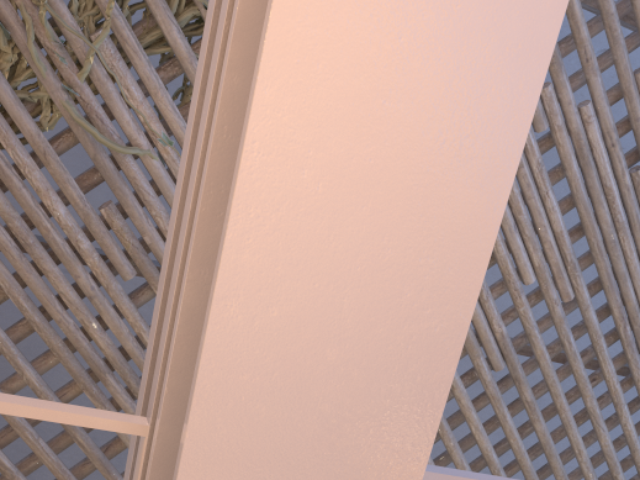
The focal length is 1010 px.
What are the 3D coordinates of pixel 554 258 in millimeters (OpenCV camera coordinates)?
(560, 40, 2531)

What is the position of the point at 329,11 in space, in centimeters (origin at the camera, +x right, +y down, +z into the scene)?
(1, -10, 56)

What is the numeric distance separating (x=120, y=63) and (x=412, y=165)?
159cm

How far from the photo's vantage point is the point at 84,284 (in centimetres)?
214

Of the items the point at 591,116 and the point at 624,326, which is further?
the point at 624,326

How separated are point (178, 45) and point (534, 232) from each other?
35.3 inches

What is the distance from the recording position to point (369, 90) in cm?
57

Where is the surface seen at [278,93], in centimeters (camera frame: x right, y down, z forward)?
(-2, -7, 56)

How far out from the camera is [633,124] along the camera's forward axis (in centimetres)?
255

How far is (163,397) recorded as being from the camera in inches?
25.5

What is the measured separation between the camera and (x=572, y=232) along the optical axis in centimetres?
261

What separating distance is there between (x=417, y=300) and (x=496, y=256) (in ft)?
6.30

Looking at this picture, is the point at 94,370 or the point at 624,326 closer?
the point at 94,370

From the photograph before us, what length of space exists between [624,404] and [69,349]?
4.75ft

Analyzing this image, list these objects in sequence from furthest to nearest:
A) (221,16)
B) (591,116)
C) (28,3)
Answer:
(591,116) > (28,3) > (221,16)

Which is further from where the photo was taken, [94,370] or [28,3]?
[94,370]

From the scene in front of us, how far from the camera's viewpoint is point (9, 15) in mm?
2017

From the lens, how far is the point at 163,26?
2.12m

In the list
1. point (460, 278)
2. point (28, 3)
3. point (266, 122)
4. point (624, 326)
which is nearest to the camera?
point (266, 122)

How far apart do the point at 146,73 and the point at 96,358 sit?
54 centimetres

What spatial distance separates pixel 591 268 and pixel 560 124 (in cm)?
169

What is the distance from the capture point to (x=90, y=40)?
2.10 metres

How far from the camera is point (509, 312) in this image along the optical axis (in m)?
2.59
